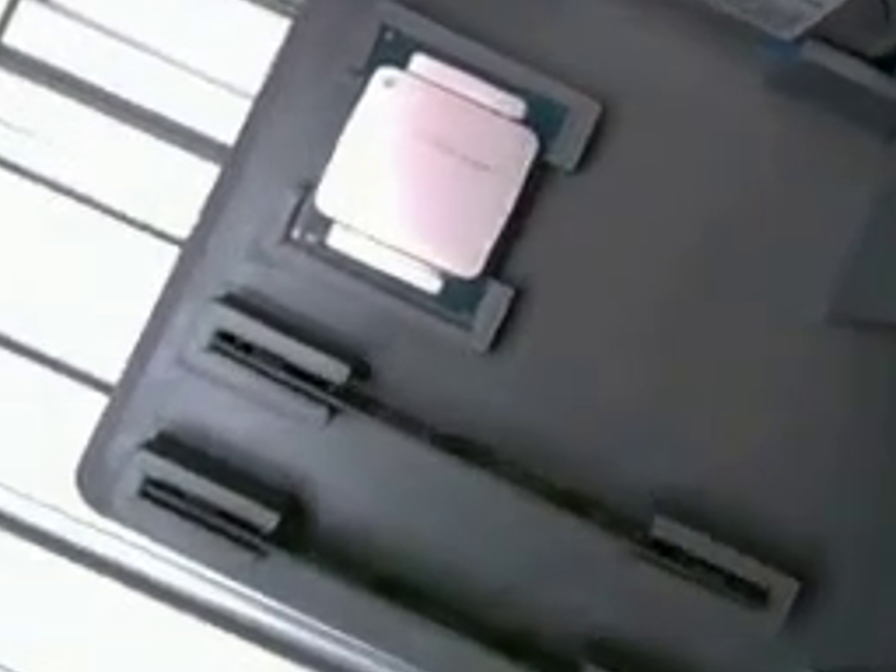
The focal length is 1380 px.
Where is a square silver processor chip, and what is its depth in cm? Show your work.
Location: (428, 169)
Endpoints: (343, 128), (516, 204)
Apparent size = √((516 - 343)² + (204 - 128)²) = 189 px
True size ≈ 4.3 cm
Depth = focal length × true size / apparent size = 1380 × 4.3 / 189 = 31.4 cm
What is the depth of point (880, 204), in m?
0.328
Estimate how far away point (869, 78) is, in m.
0.293
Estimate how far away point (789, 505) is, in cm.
32.4
